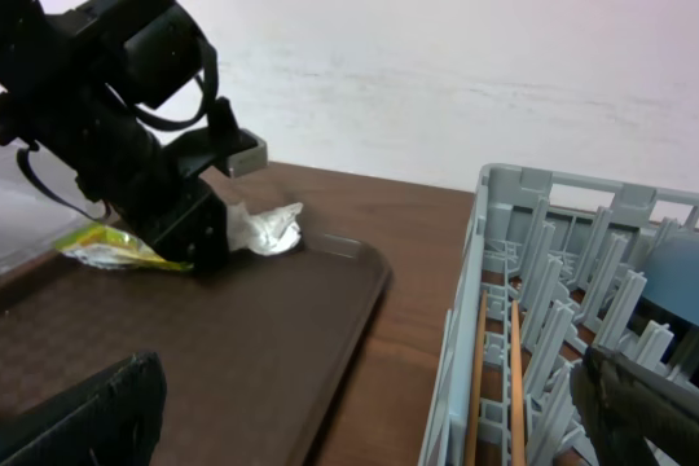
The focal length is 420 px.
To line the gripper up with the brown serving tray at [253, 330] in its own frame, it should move 9.0 centimetres to the left and 14.3 centimetres down.
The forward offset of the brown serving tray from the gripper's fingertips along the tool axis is 20.3 centimetres.
